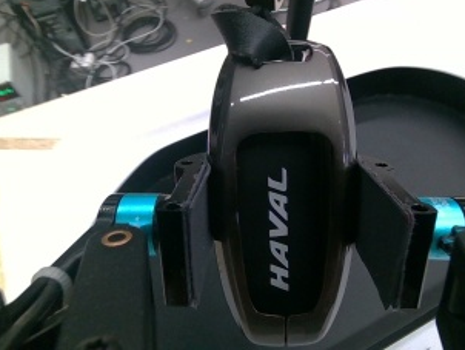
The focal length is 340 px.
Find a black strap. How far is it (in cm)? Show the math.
Position in the image: (256, 37)
Edge pixels: (229, 45), (277, 22)
Apparent size = √((277 - 229)² + (45 - 22)²) = 53 px
Physical size ≈ 1.4 cm
Distance = focal length · physical size / apparent size = 340 · 1.4 / 53 = 9.0 cm
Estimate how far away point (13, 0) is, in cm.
113.6
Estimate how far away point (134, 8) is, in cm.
154.6
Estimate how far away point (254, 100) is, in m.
0.08
